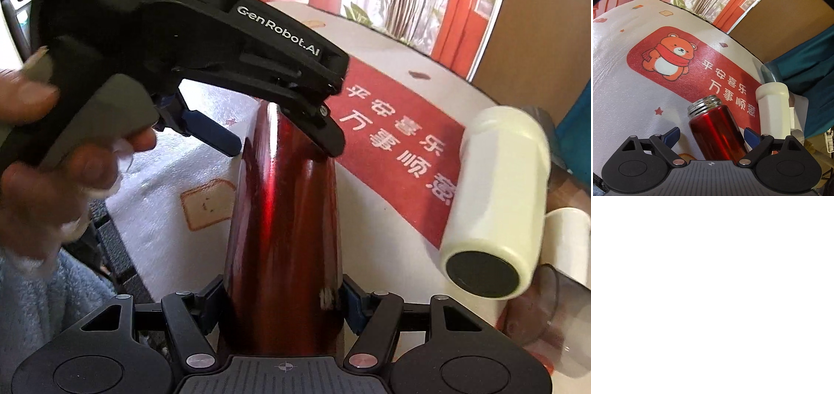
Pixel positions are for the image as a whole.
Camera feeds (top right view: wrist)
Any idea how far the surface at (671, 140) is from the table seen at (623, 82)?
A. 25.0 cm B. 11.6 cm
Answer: B. 11.6 cm
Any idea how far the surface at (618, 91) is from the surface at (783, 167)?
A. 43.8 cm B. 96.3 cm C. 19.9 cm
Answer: C. 19.9 cm
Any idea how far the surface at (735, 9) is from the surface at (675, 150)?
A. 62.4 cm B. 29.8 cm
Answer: A. 62.4 cm
